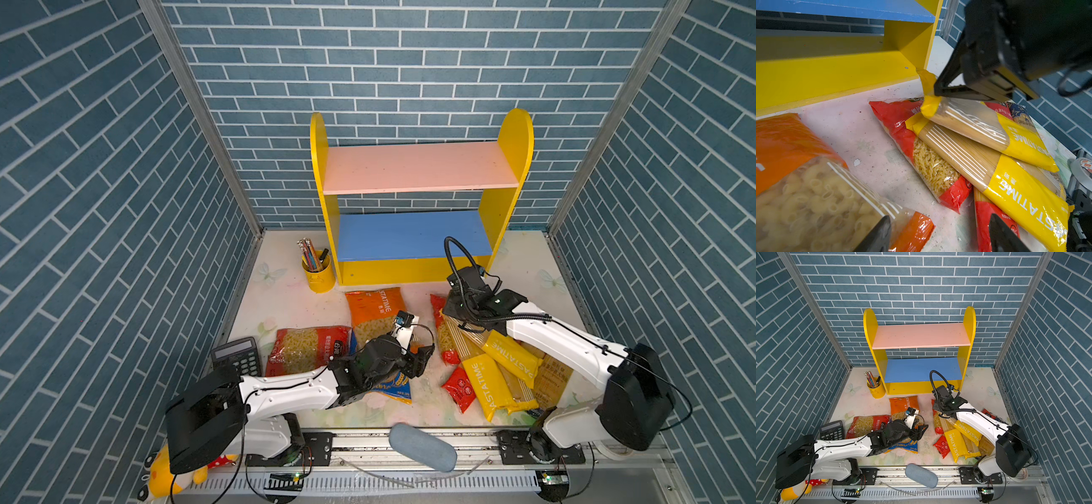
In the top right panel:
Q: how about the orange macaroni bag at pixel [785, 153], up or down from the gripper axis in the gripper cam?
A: Up in the wrist-cam view.
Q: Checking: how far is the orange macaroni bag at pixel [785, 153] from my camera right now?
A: About 14.3 centimeters.
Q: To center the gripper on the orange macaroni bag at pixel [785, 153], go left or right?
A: Should be left.
